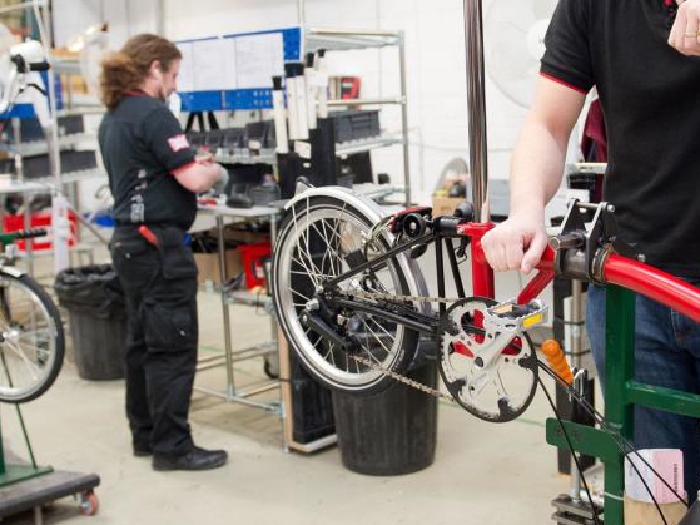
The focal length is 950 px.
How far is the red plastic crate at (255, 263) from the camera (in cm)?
515.6
